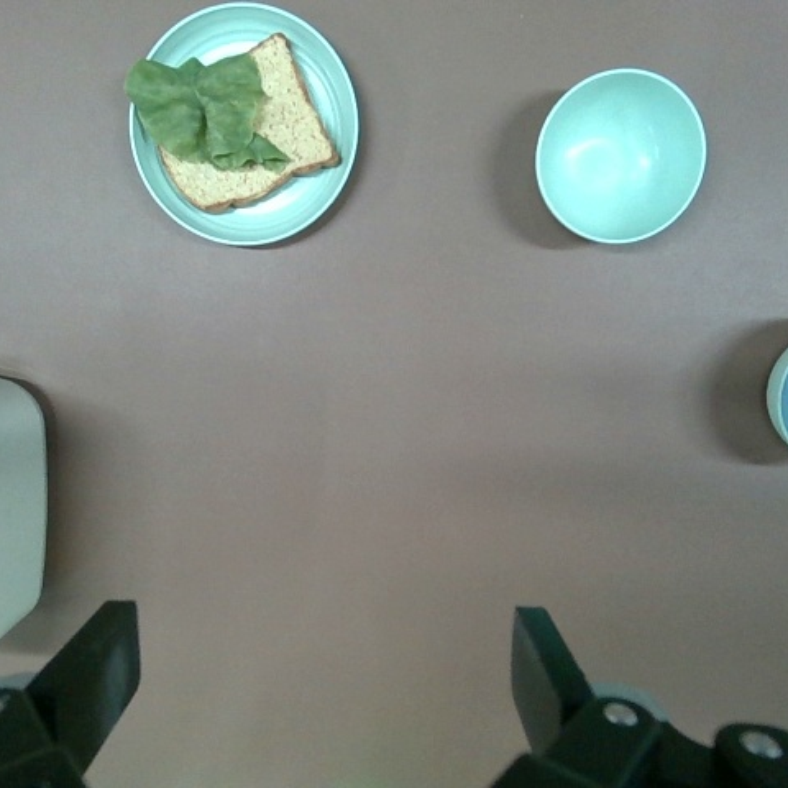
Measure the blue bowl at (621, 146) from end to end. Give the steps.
Actual span ≈ 13.5 cm
Edges: (620, 69), (620, 242)
Apparent span = 242 - 69 = 173 px
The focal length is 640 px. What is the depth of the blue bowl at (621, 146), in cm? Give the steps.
Distance = focal length · actual span / apparent span = 640 · 13.5 / 173 = 49.9 cm
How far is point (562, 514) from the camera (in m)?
0.614
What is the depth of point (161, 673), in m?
0.662
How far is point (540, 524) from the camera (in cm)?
61.6
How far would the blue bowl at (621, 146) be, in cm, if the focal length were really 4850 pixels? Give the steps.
Distance = focal length · actual span / apparent span = 4850 · 13.5 / 173 = 378.5 cm
